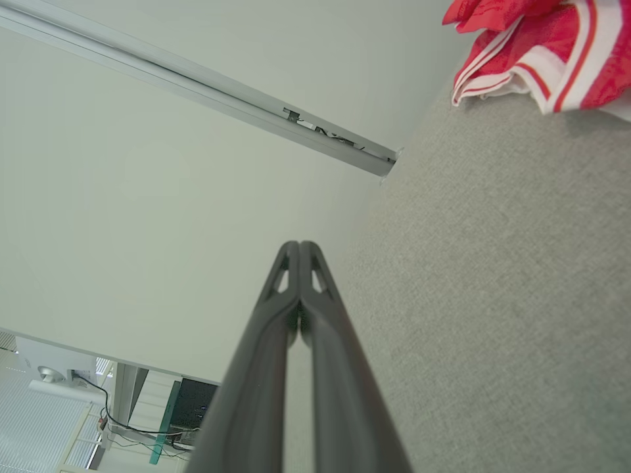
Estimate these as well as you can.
[request] How much depth separates point (608, 92) from point (242, 239), in centimetres?
[reply] roughly 68.0 cm
[request] From the camera's point of view, which is nearer: point (495, 202) or point (342, 202)?
[reply] point (495, 202)
[request] What's the difference between how far point (234, 162) is and how far point (520, 230) is from the camera, in centimetres?
[reply] roughly 50.7 cm
